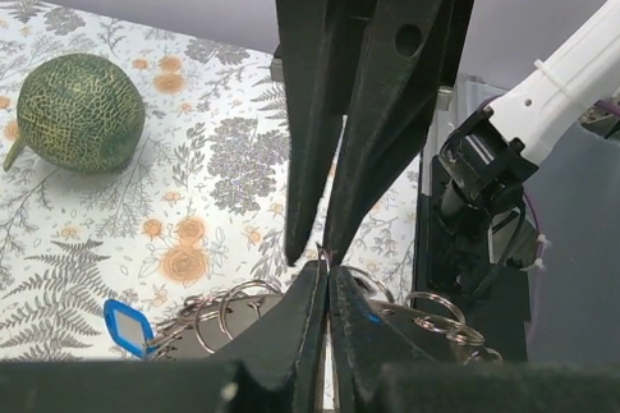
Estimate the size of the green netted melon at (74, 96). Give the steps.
True size: about 11.4 cm
Endpoints: (73, 170), (76, 53)
Size in pixels = sqrt((76 - 73)^2 + (170 - 53)^2) = 117 px
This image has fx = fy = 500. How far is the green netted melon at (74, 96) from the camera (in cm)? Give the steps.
Distance = focal length * true size / size in pixels = 500 * 11.4 / 117 = 48.7 cm
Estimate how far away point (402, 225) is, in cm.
58.2
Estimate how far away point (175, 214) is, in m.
0.541
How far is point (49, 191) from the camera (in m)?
0.531
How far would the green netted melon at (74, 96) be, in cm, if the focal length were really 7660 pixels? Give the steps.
Distance = focal length * true size / size in pixels = 7660 * 11.4 / 117 = 746.4 cm
